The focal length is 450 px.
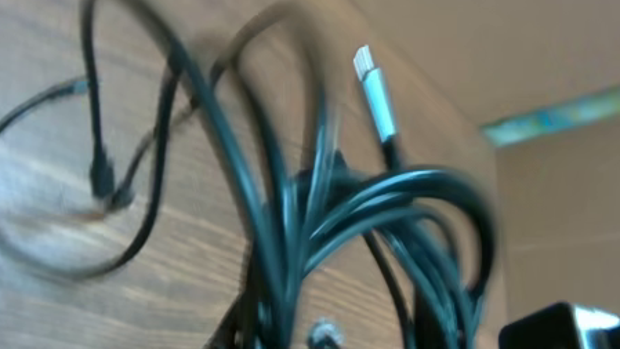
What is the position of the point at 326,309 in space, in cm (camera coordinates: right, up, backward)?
(1.6, -13.5, -44.3)

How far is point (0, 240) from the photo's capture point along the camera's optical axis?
0.25 meters

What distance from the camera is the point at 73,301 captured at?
0.895 ft

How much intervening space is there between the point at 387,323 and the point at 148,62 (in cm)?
37.3

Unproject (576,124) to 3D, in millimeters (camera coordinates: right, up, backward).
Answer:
(472, 87, -831)

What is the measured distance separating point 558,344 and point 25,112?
0.32 meters

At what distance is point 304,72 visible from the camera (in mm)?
511

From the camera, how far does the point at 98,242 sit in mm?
294

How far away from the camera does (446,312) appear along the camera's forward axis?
0.13 meters

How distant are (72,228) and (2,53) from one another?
12.1 centimetres

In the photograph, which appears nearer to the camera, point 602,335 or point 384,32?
point 602,335

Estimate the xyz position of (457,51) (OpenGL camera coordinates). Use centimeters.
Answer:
(22.2, 18.5, -70.4)

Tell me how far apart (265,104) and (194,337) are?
23.4cm

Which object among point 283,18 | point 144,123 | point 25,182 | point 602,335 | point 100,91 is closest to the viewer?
point 602,335

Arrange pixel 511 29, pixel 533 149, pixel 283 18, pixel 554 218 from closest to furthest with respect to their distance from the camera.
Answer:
pixel 283 18, pixel 511 29, pixel 554 218, pixel 533 149

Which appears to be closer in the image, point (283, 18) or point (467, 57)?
point (283, 18)

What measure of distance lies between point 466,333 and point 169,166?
27.3 centimetres

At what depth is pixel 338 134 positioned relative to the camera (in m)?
0.53

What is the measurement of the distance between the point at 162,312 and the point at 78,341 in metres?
0.06

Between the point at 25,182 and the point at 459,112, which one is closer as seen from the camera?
the point at 25,182

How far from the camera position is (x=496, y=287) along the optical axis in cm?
76.2

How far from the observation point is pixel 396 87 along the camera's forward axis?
66.4 centimetres

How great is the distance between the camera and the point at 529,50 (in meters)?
0.69
